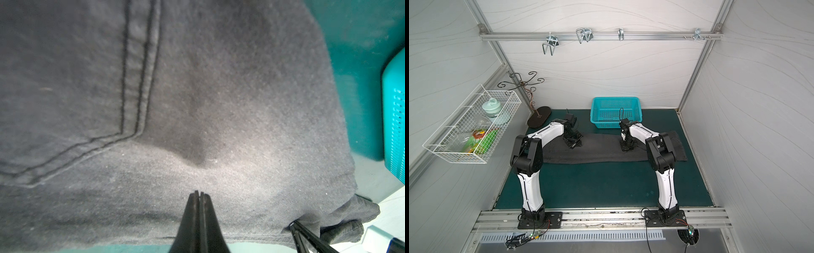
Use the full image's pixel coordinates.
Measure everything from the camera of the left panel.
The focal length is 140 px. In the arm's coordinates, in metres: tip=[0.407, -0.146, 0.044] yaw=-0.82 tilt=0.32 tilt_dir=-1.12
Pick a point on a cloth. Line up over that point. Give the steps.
Cloth: at (219, 88)
Spot straight below the gripper: (191, 170)
Error right in the image ≈ 0.019 m
Error up in the image ≈ 0.064 m
Image right, in the arm's axes = (cos(yaw), sin(yaw)) = (cos(-0.82), sin(-0.82)) = (0.682, -0.731)
Image up, in the arm's axes = (-sin(yaw), cos(yaw)) = (0.731, 0.682)
Move = error right × image right + error up × image up = 0.019 × (0.682, -0.731) + 0.064 × (0.731, 0.682) = (0.060, 0.030) m
New position = tip + move = (0.407, -0.146) + (0.060, 0.030) = (0.467, -0.116) m
Distance to move = √(0.060² + 0.030²) = 0.067 m
Lined up already (within 0.02 m)? 0.067 ≥ 0.02, so no
